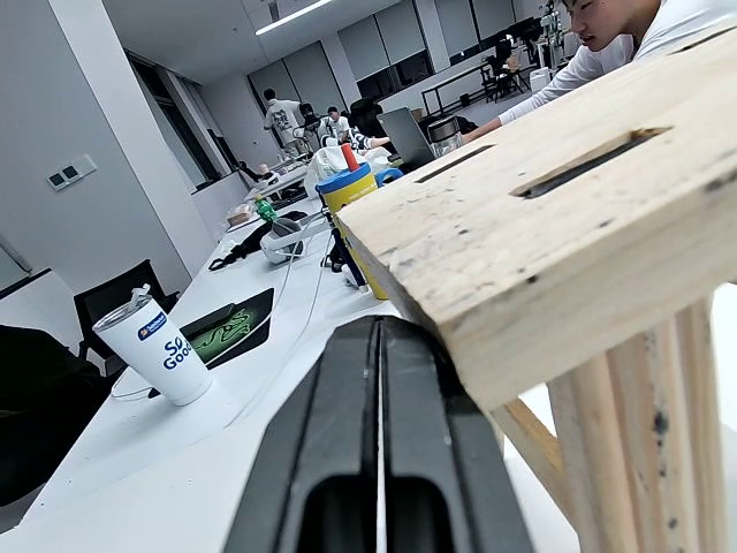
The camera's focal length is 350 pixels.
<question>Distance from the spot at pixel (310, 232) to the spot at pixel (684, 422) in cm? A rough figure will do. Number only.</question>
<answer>94</answer>
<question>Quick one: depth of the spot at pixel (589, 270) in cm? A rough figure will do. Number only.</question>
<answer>6</answer>
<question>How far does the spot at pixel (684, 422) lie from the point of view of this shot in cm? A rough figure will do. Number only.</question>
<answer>9</answer>
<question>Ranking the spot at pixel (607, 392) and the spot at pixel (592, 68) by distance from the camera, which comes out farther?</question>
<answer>spot at pixel (592, 68)</answer>
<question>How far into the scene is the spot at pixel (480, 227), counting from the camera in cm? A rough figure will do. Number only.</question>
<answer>9</answer>
